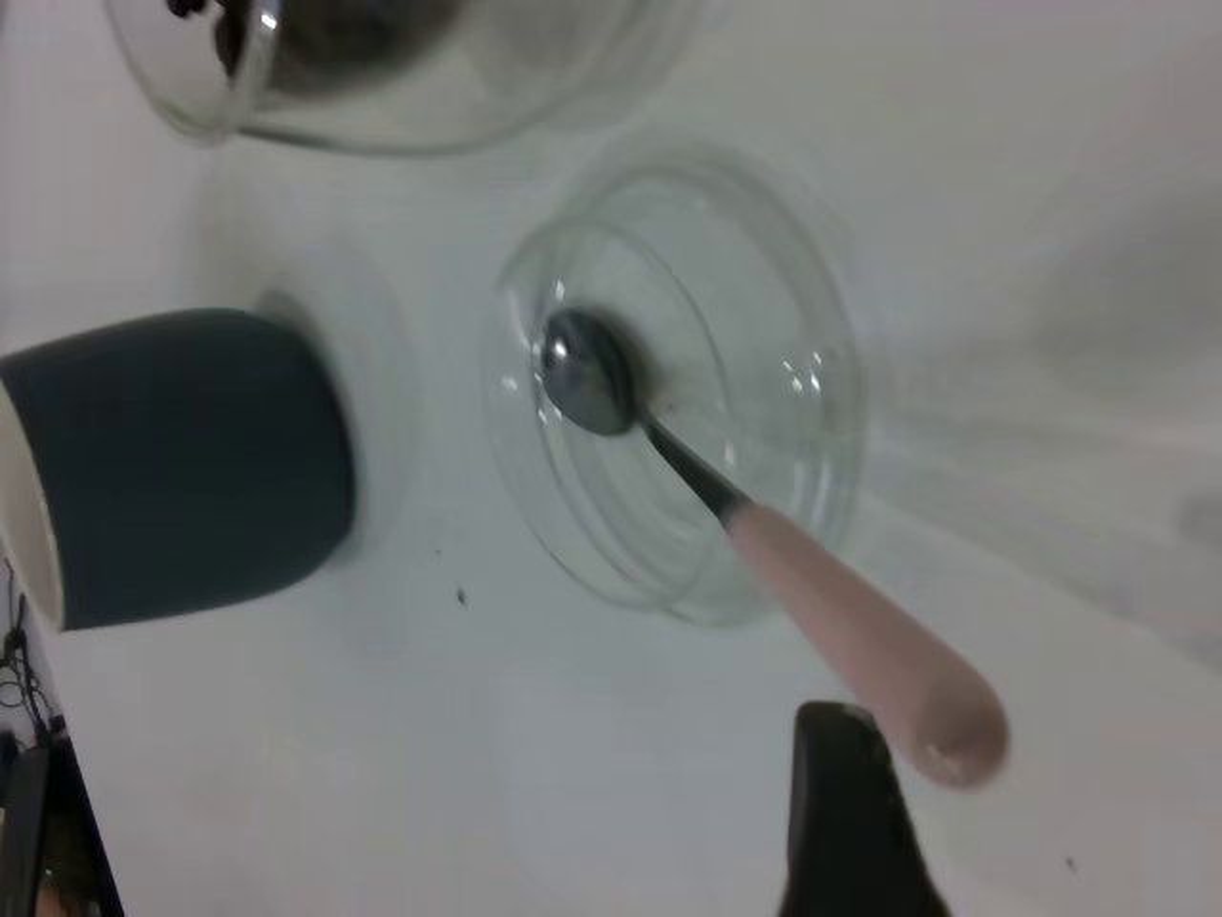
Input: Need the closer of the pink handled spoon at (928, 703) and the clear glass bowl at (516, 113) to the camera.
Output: The nearer one is the pink handled spoon.
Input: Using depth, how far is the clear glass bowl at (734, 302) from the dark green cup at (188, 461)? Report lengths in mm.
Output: Looks like 181 millimetres.
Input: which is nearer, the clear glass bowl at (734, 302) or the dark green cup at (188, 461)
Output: The clear glass bowl.
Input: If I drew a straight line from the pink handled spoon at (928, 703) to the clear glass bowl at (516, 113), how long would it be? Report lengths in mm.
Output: Close to 170 millimetres.
